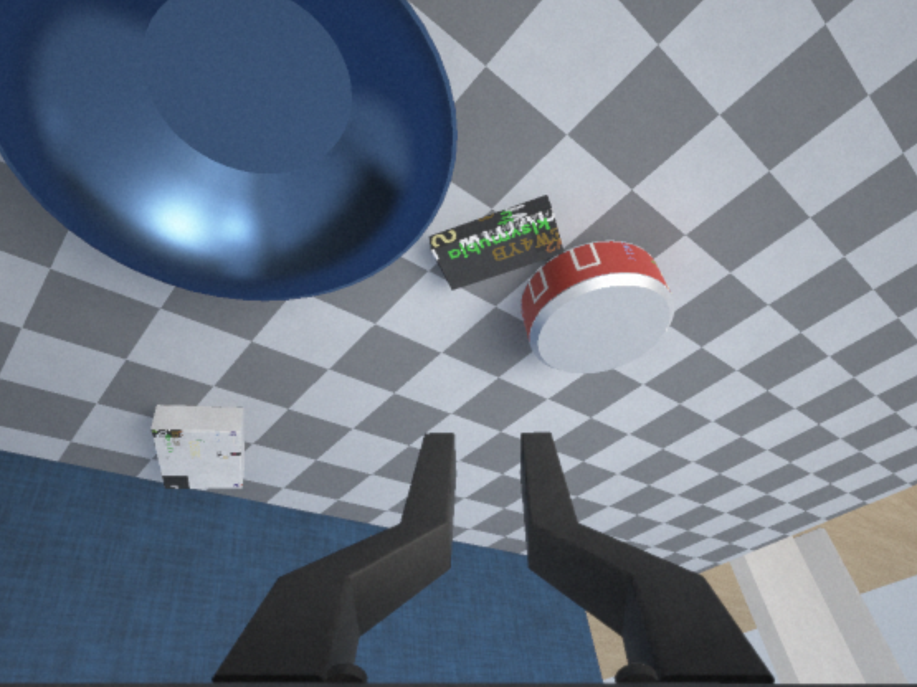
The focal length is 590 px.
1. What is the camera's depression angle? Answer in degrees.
About 39°.
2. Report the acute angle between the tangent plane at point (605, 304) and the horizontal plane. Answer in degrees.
About 0°.
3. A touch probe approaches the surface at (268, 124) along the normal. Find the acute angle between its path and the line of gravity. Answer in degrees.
About 0°.
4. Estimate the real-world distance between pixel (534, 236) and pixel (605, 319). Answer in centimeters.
About 6 centimeters.
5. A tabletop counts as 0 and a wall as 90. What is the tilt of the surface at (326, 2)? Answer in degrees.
About 35°.
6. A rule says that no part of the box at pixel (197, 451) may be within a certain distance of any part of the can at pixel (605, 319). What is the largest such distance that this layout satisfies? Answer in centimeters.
About 20 centimeters.
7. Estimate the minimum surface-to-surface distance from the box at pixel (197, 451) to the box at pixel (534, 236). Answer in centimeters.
About 18 centimeters.
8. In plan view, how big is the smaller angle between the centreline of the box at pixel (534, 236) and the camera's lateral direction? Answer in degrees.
About 19°.
